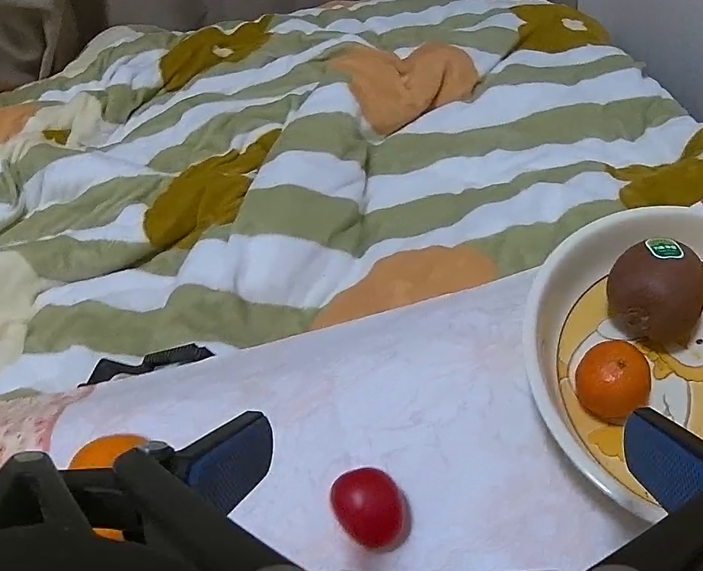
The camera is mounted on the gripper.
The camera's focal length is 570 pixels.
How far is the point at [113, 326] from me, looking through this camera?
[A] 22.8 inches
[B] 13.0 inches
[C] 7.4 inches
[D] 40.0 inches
A
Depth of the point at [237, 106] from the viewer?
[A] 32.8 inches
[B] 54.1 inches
A
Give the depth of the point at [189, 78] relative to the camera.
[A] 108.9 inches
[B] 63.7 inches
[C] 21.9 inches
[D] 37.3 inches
D
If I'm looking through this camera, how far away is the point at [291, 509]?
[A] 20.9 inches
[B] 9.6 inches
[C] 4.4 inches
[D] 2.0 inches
B
